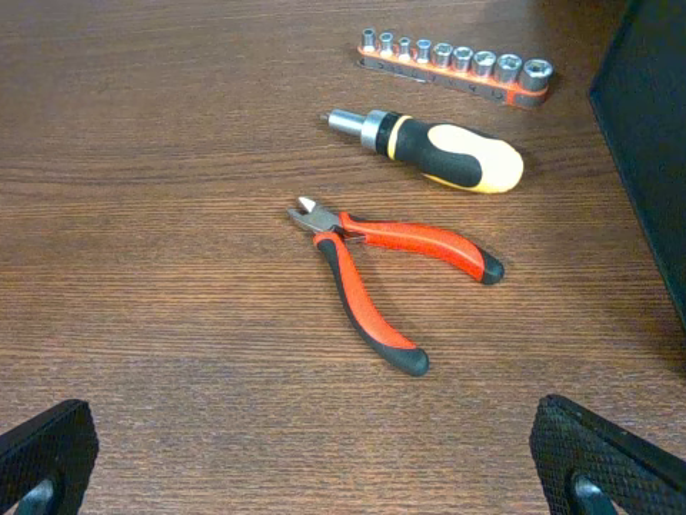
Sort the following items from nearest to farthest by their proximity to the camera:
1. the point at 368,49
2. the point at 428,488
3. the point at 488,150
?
the point at 428,488 < the point at 488,150 < the point at 368,49

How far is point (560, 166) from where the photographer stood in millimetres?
257

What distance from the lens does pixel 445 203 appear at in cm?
24.9

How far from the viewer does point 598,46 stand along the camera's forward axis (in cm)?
30.7

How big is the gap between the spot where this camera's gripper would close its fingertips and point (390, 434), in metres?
0.105

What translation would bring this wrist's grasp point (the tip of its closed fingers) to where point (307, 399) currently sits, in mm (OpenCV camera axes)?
(-9, 27, 104)

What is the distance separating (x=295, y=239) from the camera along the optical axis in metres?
0.244

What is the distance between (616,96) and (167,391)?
0.275 m

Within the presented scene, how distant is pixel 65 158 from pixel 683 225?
0.341 meters

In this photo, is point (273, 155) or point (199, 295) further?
point (273, 155)

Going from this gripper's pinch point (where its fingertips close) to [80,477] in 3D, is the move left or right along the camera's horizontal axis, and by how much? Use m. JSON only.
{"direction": "left", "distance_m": 0.045}

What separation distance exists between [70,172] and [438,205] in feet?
0.742

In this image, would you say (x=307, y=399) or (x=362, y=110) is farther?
(x=362, y=110)

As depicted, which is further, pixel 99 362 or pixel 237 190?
pixel 237 190

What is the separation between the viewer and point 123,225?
0.843 feet

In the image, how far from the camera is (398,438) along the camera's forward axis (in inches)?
7.42

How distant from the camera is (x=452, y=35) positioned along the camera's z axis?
0.325 metres

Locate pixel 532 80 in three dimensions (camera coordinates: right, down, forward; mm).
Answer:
(107, -100, 269)

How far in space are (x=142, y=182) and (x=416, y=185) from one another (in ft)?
0.532

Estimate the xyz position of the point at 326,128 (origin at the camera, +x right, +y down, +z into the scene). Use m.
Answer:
(-0.010, -0.080, 0.286)

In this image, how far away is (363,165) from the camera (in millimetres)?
268

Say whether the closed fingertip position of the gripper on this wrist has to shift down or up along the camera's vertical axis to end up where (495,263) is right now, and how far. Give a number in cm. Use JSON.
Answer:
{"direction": "up", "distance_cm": 3.1}

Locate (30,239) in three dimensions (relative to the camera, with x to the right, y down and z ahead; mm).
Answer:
(-180, -10, 256)

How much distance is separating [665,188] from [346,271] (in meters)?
0.150

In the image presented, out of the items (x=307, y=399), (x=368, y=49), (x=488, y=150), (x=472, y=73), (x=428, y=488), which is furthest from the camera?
(x=368, y=49)

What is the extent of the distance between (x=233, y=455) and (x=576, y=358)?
15.0 centimetres

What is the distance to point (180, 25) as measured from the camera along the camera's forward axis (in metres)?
0.360
